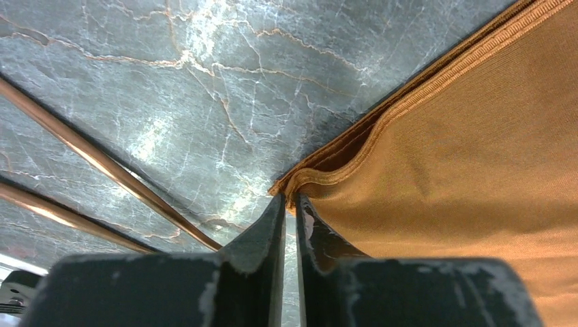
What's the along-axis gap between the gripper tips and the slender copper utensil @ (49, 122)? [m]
0.019 m
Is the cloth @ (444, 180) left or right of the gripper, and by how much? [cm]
right 8.2 cm
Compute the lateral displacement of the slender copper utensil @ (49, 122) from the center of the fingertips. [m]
left 0.109 m
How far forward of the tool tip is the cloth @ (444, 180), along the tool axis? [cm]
1.1 cm
